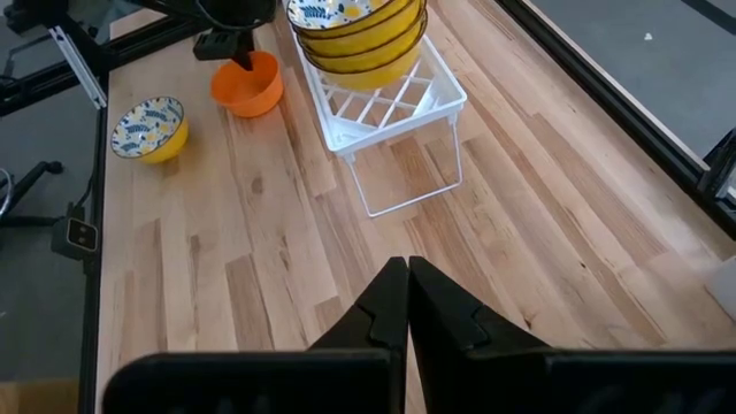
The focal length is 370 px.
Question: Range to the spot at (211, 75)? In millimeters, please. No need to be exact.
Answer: 691 millimetres

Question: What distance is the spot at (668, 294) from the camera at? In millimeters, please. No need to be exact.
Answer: 370 millimetres

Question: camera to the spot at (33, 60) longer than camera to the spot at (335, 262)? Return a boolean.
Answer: true

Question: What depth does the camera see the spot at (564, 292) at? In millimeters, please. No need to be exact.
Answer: 391 millimetres

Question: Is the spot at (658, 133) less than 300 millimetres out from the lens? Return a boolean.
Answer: false

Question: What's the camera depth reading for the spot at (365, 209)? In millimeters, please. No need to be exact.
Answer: 488 millimetres

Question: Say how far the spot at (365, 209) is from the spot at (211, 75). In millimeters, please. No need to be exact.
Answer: 435 millimetres

